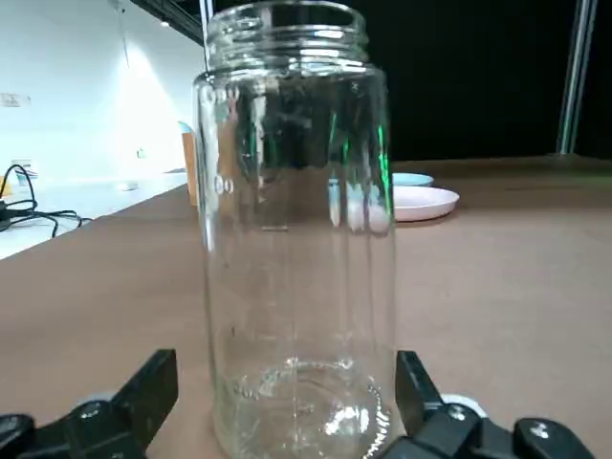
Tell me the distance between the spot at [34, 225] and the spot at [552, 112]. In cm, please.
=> about 142.7 cm
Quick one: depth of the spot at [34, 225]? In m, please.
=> about 0.605 m
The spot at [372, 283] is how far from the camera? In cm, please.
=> about 19.9 cm
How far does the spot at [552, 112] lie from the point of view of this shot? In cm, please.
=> about 119.3 cm
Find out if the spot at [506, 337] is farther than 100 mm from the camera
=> yes
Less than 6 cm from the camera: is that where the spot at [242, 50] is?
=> no
